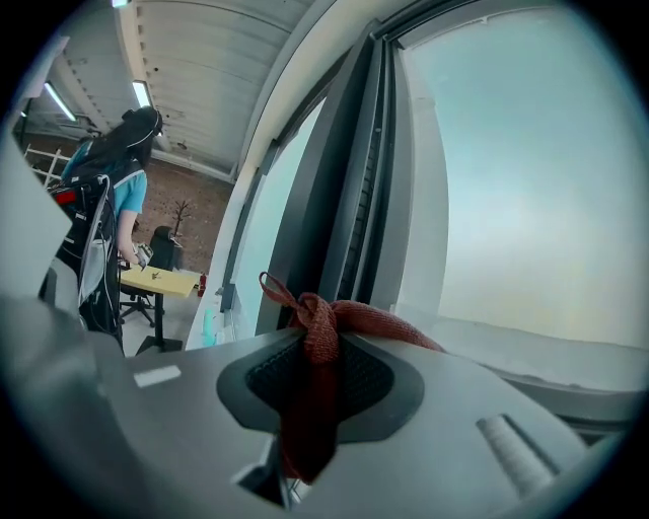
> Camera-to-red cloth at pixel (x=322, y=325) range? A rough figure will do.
4 inches
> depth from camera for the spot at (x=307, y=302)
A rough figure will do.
4 inches
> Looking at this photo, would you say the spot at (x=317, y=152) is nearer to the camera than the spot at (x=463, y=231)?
No
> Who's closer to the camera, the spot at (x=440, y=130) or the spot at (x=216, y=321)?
The spot at (x=440, y=130)
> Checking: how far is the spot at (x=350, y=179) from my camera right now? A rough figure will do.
6 inches
